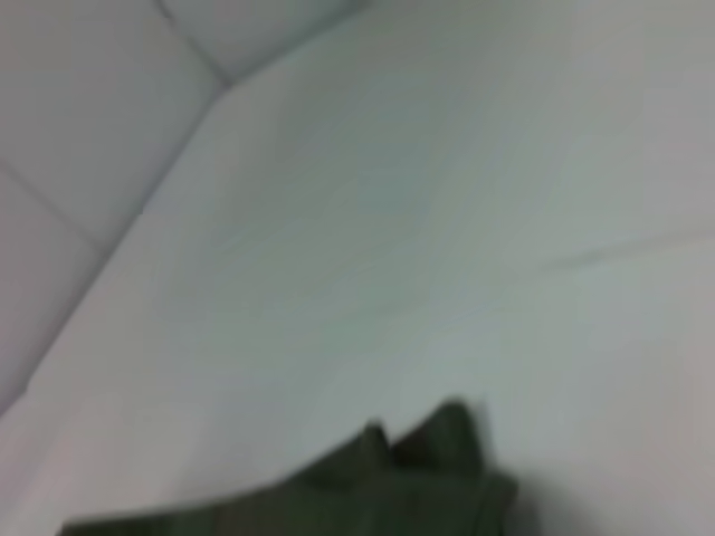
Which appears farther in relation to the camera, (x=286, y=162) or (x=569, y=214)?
(x=286, y=162)

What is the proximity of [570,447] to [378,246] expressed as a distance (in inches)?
9.92

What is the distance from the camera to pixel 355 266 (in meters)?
0.525

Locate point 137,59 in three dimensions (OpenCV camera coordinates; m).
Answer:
(-0.348, -0.327, 1.051)

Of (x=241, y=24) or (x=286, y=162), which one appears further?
(x=241, y=24)

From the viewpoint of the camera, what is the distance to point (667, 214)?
361mm

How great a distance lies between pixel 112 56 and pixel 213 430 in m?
0.731

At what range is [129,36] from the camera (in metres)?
1.042

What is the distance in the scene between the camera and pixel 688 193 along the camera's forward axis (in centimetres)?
36.1

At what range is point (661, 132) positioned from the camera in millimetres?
407

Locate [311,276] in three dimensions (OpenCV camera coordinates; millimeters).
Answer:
(-44, 4, 559)

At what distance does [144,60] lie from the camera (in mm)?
1060

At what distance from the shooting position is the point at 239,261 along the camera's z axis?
2.194ft

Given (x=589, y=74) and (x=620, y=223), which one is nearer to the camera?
(x=620, y=223)

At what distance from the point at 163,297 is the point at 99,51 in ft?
1.564

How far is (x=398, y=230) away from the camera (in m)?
0.520

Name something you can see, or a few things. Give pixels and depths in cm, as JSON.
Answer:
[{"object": "shirt", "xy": [391, 485], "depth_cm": 32.1}]

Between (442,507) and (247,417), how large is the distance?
218 millimetres
